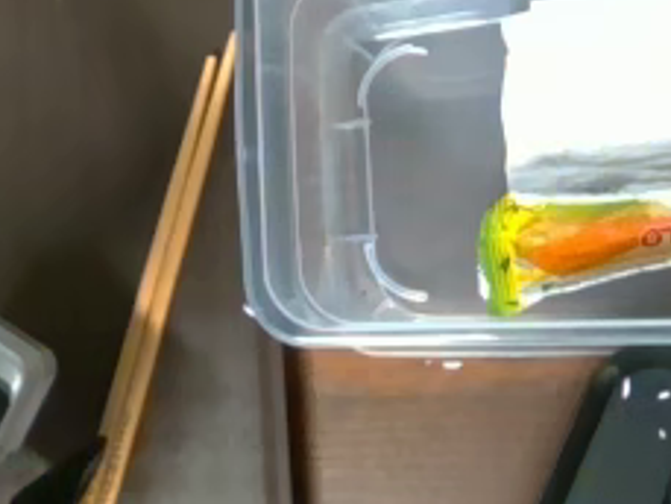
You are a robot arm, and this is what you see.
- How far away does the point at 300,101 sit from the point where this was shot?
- 12.8in from the camera.
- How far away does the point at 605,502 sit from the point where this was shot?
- 14.0in from the camera.
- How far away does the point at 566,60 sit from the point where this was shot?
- 13.8in from the camera.
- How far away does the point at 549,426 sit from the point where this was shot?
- 14.4in from the camera.
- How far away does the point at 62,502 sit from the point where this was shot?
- 13.0in from the camera.
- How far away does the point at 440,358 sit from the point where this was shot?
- 14.8in from the camera.
